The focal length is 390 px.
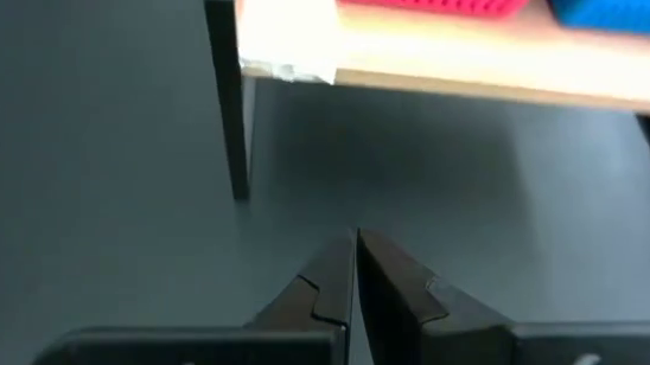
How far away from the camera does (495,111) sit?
37.0cm

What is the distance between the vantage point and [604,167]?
1.175ft

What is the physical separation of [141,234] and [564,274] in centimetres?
32.5

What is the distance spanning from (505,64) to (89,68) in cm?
32.3

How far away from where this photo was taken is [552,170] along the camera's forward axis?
1.143 feet

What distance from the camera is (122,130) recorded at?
305 millimetres

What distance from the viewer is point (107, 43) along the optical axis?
0.340m

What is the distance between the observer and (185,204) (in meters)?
0.286

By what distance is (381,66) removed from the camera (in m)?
0.172

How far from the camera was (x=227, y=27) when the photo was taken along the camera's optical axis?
0.477 feet

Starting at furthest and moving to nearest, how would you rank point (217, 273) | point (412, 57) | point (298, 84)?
1. point (298, 84)
2. point (217, 273)
3. point (412, 57)

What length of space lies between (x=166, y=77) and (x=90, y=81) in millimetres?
61

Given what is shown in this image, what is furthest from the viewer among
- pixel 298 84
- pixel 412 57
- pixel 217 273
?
pixel 298 84

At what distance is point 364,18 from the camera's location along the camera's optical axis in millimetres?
182

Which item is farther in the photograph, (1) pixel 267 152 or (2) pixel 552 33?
(1) pixel 267 152

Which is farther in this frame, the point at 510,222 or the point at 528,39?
the point at 510,222

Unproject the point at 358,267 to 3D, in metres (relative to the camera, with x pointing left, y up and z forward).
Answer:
(-0.008, -0.020, 0.092)

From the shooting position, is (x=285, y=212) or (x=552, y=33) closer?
(x=552, y=33)

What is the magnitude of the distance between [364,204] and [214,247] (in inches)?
4.69

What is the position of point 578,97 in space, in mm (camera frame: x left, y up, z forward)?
(-124, 42, 187)

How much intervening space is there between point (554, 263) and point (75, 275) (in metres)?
0.355

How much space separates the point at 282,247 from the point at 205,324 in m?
0.073

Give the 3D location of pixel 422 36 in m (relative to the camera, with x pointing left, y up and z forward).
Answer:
(-0.047, 0.070, 0.183)
